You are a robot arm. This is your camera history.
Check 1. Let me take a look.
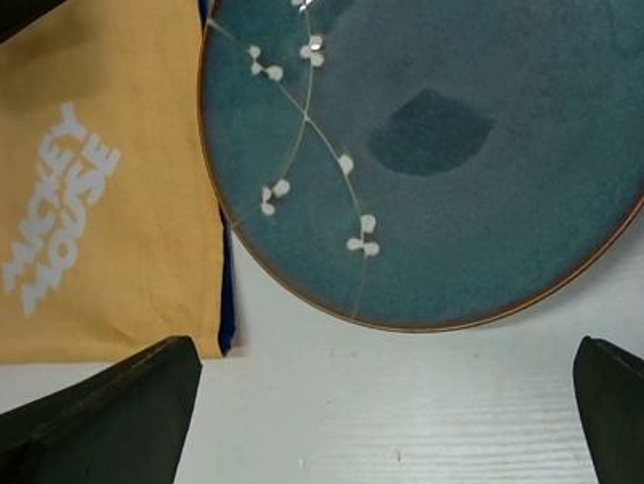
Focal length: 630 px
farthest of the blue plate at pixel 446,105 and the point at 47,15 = the point at 47,15
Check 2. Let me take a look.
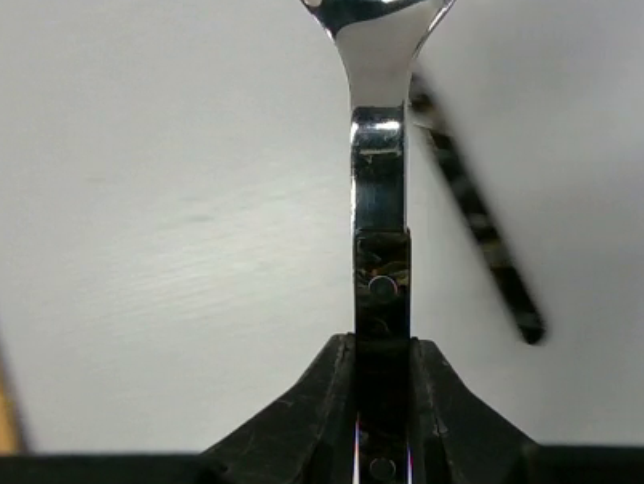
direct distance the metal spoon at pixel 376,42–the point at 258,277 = 15.7 cm
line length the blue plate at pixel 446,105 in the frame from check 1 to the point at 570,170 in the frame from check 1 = 6.3 cm
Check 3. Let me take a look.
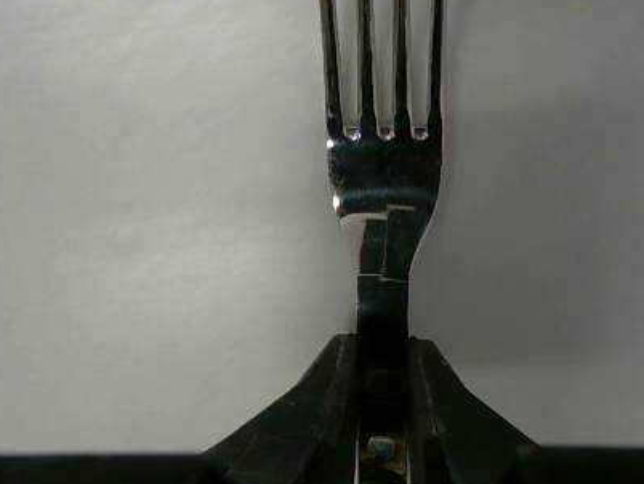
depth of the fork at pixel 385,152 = 12.7 cm
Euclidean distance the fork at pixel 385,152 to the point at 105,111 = 6.0 cm
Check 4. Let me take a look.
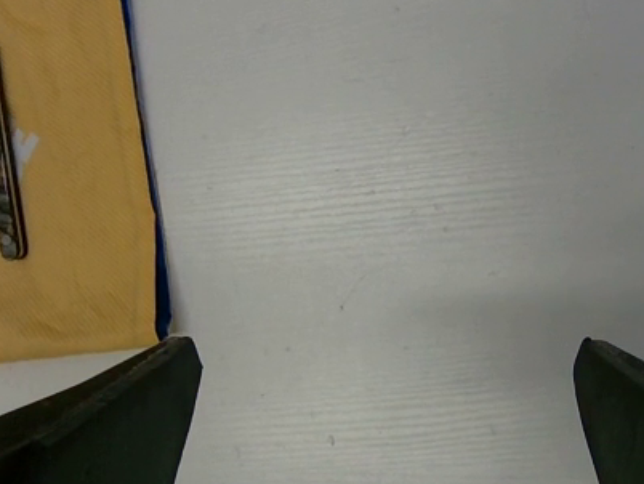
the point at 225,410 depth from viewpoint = 33.3 cm
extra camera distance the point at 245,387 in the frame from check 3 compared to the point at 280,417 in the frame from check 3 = 6.6 cm
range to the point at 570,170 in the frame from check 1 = 23.4 cm
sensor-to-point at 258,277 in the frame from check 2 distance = 27.0 cm
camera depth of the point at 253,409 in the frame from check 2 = 27.3 cm
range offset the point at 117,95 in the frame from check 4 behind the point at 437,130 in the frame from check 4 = 4.5 cm
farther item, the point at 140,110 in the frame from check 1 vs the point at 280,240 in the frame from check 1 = the point at 140,110 in the frame from check 1
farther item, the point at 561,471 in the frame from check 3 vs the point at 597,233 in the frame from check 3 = the point at 597,233 in the frame from check 3
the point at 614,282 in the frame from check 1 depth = 24.0 cm
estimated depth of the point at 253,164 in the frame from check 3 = 13.8 cm
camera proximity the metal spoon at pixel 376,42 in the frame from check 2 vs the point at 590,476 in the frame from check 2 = the point at 590,476 in the frame from check 2
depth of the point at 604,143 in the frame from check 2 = 24.5 cm
